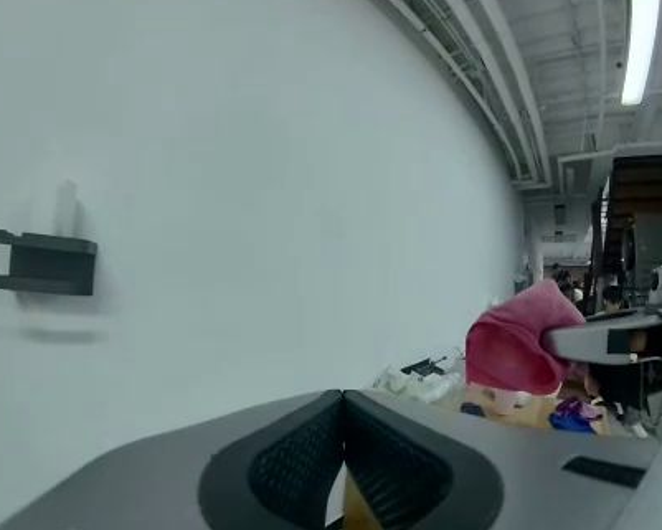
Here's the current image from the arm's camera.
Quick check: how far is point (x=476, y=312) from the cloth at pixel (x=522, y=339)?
153 cm
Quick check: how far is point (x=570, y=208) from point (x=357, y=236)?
423 cm
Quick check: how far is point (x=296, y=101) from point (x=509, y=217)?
247 cm
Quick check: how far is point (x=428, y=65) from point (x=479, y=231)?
109 cm
